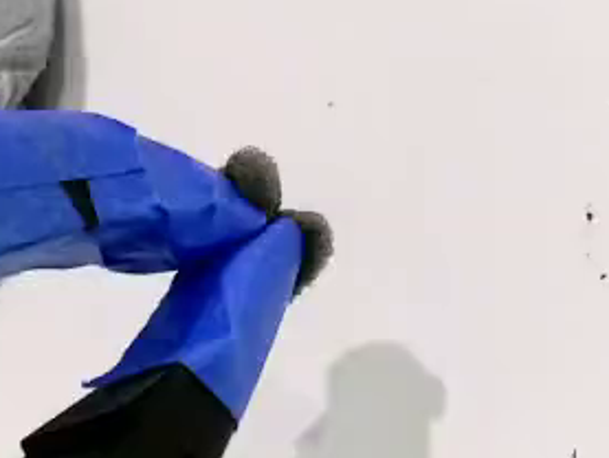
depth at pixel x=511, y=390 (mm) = 154
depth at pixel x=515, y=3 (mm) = 176
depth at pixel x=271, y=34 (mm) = 209
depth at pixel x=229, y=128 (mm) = 205
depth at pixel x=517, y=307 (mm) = 157
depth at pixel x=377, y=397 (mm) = 167
